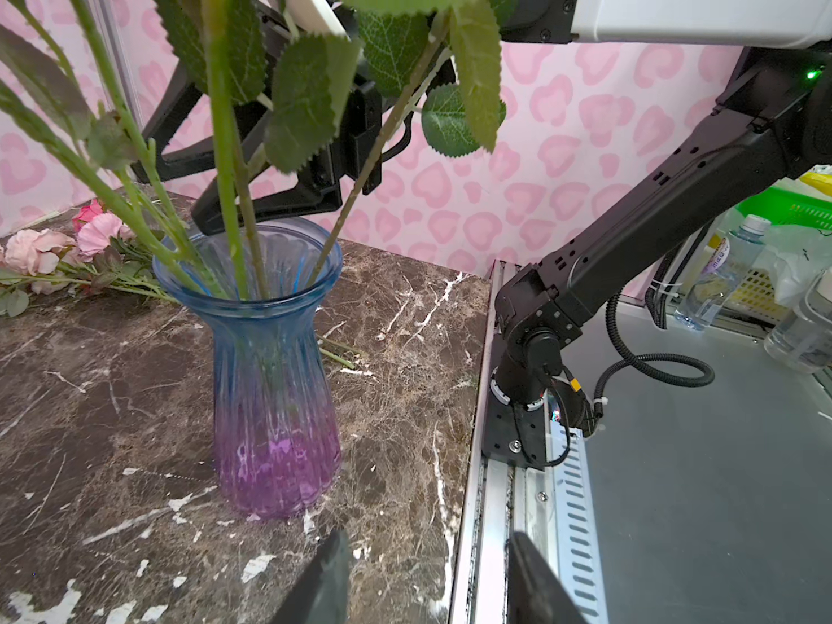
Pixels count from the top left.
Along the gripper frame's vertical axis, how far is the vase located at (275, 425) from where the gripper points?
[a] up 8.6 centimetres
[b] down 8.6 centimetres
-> [b] down 8.6 centimetres
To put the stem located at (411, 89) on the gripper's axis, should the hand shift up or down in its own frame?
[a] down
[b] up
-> [b] up
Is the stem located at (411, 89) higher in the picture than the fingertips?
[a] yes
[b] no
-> [a] yes
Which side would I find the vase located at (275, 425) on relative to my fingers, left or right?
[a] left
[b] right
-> [a] left
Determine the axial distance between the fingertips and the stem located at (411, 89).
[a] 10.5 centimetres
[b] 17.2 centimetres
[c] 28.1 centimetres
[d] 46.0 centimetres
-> [a] 10.5 centimetres
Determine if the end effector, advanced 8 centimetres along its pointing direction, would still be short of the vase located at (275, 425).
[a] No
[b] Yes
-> [b] Yes
